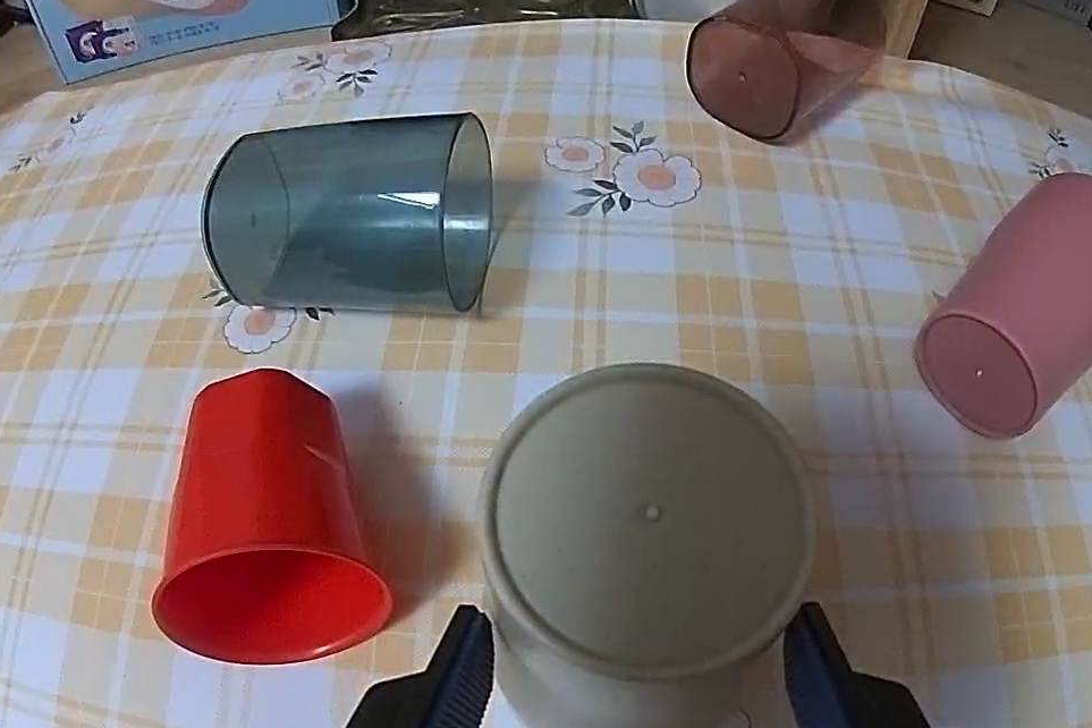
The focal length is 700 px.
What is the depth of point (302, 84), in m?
0.318
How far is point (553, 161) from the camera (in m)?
0.292
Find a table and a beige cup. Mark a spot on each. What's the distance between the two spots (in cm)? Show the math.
Table: pixel (1038, 593), depth ≈ 21.1 cm
Beige cup: pixel (646, 559), depth ≈ 10.0 cm
Gap in the image plane ≈ 14.4 cm
Depth gap = 21.1 − 10.0 = 11.1 cm
Total distance = √(gap in the image plane² + depth gap²) = √(14.4² + 11.1²) = 18.2 cm
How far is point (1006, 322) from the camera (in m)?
0.200
